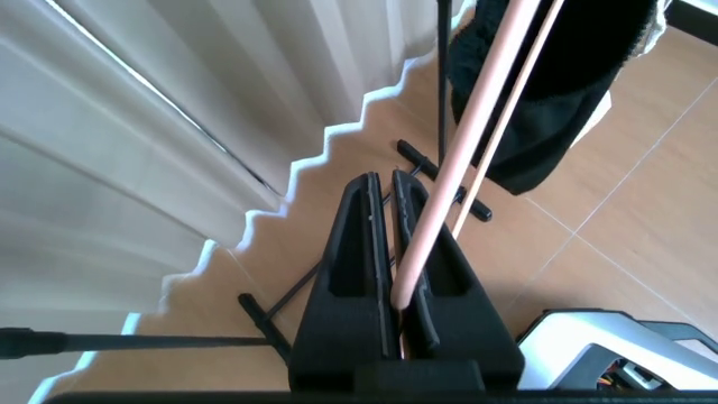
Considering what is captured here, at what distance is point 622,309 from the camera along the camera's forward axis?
1.038 m

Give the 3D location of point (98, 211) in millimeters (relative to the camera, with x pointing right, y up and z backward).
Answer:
(-622, -17, -868)

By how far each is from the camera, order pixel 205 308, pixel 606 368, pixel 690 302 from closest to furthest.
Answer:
pixel 606 368, pixel 690 302, pixel 205 308

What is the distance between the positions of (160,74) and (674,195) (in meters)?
1.438

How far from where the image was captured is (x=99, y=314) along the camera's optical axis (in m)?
1.086

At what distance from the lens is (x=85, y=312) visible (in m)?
1.041

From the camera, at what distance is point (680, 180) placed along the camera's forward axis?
1116mm

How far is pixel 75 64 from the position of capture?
2.101ft

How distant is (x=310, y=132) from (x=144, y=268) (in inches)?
25.99

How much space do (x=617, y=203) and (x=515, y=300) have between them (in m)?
0.445

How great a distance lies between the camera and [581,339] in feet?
2.622

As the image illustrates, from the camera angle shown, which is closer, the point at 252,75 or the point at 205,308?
the point at 252,75

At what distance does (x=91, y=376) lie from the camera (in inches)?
50.90

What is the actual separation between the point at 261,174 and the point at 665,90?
1.370 m

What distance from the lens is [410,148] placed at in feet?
4.323

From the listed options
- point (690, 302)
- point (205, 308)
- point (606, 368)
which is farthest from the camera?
point (205, 308)

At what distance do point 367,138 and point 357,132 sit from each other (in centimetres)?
4.4

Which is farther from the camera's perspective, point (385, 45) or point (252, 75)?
point (385, 45)

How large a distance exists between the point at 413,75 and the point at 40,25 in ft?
3.756

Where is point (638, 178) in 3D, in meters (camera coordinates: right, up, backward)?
(0.885, 0.080, -1.139)

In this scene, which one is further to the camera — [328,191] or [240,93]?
[328,191]

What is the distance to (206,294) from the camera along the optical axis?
4.284 feet

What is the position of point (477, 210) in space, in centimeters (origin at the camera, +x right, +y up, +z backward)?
(39.0, -2.0, -118.5)
